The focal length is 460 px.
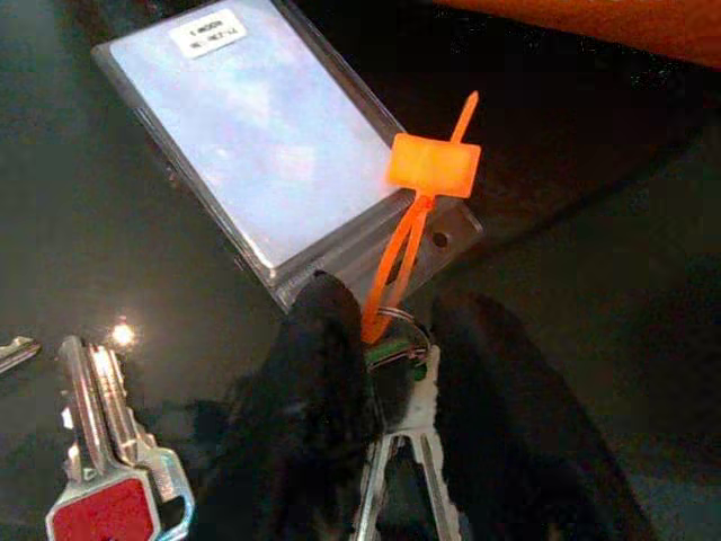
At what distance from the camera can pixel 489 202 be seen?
13.9 centimetres

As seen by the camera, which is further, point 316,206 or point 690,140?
point 690,140

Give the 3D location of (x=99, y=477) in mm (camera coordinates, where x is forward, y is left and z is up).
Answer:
(98, 56, -46)

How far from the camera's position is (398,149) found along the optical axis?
0.128 metres

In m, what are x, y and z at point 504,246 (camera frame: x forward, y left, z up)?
(0.136, -0.043, 0.006)

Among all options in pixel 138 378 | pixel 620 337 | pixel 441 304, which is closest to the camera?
pixel 441 304

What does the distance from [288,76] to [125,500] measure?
116 mm

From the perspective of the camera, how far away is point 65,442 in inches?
4.05

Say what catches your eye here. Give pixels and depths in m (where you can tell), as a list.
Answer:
- orange tag (434,165): 0.124 m
- clear card holder (254,125)

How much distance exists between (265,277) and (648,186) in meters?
0.126

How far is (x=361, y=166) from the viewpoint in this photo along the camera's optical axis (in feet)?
0.422

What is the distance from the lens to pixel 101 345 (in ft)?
0.362

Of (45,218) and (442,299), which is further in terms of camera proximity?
(45,218)

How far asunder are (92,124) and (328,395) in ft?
0.352

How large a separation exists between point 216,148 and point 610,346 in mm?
125

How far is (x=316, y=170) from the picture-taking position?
0.412 feet

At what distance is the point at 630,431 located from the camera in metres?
0.126

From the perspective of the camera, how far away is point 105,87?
0.128m
